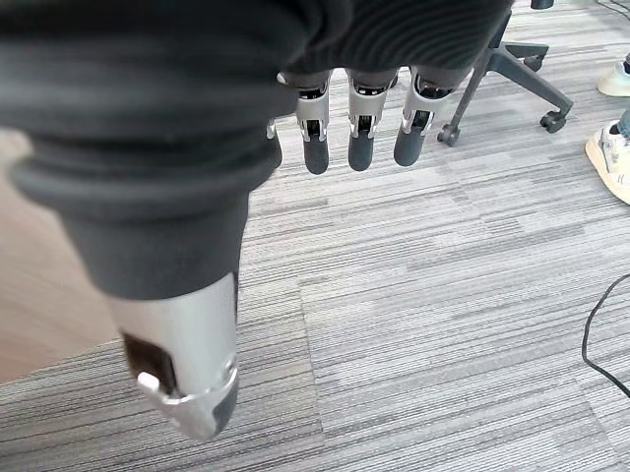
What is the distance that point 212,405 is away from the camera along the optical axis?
78 millimetres

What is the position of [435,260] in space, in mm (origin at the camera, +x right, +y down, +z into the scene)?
(260, 15, 597)

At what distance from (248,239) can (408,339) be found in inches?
14.36

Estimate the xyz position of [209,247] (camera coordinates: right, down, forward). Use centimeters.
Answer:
(-1.8, -0.1, 6.3)

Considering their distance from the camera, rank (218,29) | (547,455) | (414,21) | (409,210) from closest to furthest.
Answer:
1. (218,29)
2. (414,21)
3. (547,455)
4. (409,210)

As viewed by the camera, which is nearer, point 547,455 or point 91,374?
point 547,455

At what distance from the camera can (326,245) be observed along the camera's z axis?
2.076ft

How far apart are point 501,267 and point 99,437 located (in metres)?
0.74

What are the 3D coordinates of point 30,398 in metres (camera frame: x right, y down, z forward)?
(-0.458, 0.247, 0.519)

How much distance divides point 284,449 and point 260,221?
0.42 metres

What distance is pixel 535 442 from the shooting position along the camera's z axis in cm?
44.7

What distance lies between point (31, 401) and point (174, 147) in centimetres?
68.9

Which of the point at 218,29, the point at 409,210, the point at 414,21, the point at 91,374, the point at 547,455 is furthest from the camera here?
the point at 409,210

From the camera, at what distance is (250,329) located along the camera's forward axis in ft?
1.81

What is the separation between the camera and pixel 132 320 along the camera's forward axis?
2.54 inches

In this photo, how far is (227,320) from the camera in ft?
0.24

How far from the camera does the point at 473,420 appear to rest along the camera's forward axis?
1.522 ft

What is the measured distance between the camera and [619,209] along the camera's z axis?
2.102 ft

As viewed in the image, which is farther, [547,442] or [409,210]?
[409,210]

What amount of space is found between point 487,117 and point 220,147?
963 millimetres

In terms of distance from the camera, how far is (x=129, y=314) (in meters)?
0.06

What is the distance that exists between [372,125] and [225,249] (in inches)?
5.04

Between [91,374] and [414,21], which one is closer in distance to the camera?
[414,21]
